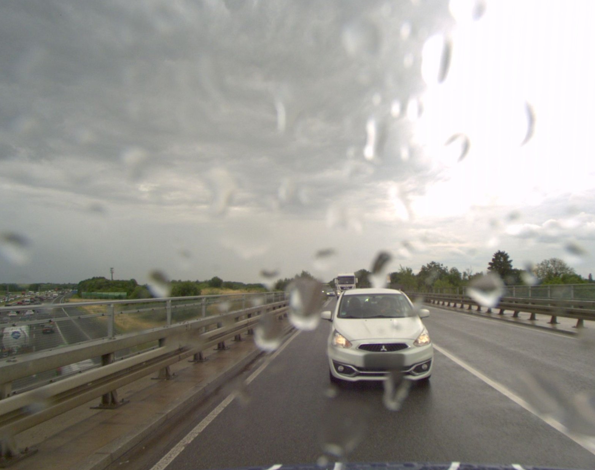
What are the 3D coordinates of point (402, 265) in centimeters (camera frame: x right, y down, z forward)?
(2407, 685, 7570)

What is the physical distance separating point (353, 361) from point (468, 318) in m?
12.6

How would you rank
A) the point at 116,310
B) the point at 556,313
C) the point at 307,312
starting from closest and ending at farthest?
the point at 116,310
the point at 556,313
the point at 307,312

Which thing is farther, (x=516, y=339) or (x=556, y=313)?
(x=556, y=313)

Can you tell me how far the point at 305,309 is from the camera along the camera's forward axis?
79.1ft

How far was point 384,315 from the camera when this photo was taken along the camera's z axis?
22.1ft

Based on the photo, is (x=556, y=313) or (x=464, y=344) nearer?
(x=464, y=344)

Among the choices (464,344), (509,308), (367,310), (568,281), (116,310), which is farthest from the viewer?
(568,281)

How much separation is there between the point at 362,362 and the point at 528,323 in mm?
10369

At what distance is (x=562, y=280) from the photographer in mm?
55864

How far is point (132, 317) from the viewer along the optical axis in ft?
21.9

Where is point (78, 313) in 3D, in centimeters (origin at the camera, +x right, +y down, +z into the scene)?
(-327, 123, 558)

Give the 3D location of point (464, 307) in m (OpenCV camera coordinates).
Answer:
(10.21, 4.31, 19.58)

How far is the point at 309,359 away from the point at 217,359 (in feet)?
6.81

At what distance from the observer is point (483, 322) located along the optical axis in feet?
43.8

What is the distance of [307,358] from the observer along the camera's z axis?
7.80m

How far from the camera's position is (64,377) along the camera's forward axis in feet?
12.1

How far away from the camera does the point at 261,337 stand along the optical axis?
1082 centimetres

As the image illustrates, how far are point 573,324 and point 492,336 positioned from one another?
152 inches

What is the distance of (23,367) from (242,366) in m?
3.54

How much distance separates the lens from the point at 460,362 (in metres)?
6.67

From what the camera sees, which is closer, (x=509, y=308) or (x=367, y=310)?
(x=367, y=310)

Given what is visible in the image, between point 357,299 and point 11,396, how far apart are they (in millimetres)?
5083
